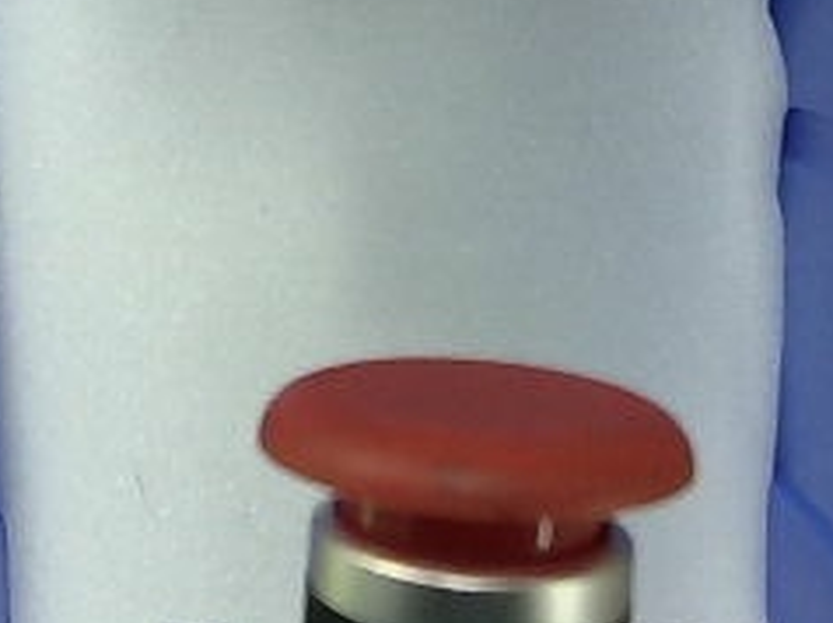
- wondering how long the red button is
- That's around 1.4 in.
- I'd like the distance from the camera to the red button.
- Somewhere near 5.2 in.
